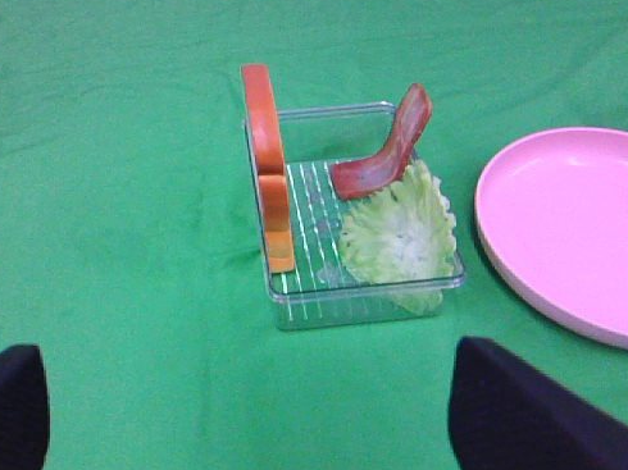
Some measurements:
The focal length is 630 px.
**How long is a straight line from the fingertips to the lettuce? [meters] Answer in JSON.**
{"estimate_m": 0.399}

